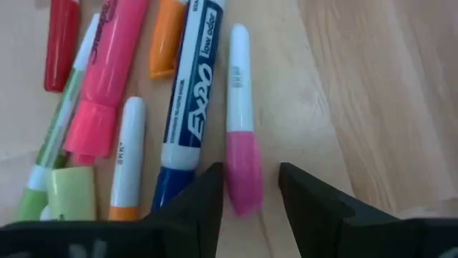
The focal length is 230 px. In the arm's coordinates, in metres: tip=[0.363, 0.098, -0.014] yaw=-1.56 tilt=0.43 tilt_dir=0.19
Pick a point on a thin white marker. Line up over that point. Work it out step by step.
Thin white marker: pixel (240, 122)
Spot straight below the gripper: (252, 169)
Gap right in the picture ≈ -0.005 m
Gap up in the picture ≈ 0.021 m
Picture right, in the arm's axes = (cos(yaw), sin(yaw)) = (cos(-1.56), sin(-1.56)) = (0.011, -1.000)
Picture up, in the arm's axes = (-sin(yaw), cos(yaw)) = (1.000, 0.011)
Move = gap right × picture right + gap up × picture up = -0.005 × (0.011, -1.000) + 0.021 × (1.000, 0.011) = (0.021, 0.005) m
Goal = tip + move = (0.363, 0.098) + (0.021, 0.005) = (0.384, 0.103) m
Length of the move = √(0.021² + 0.005²) = 0.022 m
Lined up already (within 0.02 m)? 0.022 ≥ 0.02, so no
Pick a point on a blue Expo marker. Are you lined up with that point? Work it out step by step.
Blue Expo marker: pixel (187, 93)
Spot straight below the gripper: (252, 169)
Gap right in the picture ≈ -0.027 m
Gap up in the picture ≈ 0.033 m
Picture right, in the arm's axes = (cos(yaw), sin(yaw)) = (cos(-1.56), sin(-1.56)) = (0.011, -1.000)
Picture up, in the arm's axes = (-sin(yaw), cos(yaw)) = (1.000, 0.011)
Move = gap right × picture right + gap up × picture up = -0.027 × (0.011, -1.000) + 0.033 × (1.000, 0.011) = (0.033, 0.027) m
Goal = tip + move = (0.363, 0.098) + (0.033, 0.027) = (0.396, 0.125) m
Length of the move = √(0.033² + 0.027²) = 0.043 m
Lined up (within 0.02 m)? 0.043 ≥ 0.02, so no
